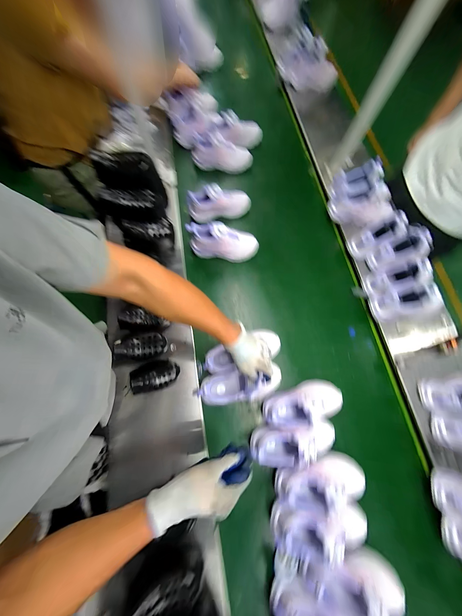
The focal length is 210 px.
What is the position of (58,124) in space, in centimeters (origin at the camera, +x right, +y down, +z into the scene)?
(-59.9, -63.7, 73.8)

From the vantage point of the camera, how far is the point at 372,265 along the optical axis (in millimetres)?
719

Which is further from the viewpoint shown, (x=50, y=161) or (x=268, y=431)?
(x=50, y=161)

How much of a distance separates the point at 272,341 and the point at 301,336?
0.230 metres

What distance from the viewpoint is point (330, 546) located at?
0.422m

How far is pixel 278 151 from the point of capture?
2.853ft

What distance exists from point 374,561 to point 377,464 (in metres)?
0.210

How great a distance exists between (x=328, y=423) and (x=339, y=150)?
90.7 centimetres

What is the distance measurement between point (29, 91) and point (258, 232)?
0.874 m

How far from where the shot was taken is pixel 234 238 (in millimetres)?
681

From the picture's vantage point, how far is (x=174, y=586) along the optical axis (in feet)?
1.278

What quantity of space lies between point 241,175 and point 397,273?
0.673 m

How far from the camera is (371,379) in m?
0.701

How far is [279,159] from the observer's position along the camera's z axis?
0.860 meters

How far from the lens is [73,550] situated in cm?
27.7

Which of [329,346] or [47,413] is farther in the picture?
[329,346]

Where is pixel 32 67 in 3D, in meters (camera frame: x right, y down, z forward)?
(-0.592, -0.720, 0.635)

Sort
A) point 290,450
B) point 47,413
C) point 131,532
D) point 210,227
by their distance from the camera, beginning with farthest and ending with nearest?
point 210,227 > point 290,450 > point 131,532 > point 47,413

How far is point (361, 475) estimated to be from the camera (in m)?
0.530

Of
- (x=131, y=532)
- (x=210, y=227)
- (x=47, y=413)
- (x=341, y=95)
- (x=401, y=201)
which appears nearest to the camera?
(x=47, y=413)

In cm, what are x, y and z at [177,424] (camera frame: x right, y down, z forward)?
(-18.3, 39.7, 72.6)

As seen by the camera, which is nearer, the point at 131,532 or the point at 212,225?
the point at 131,532

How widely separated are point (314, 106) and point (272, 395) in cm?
132.6
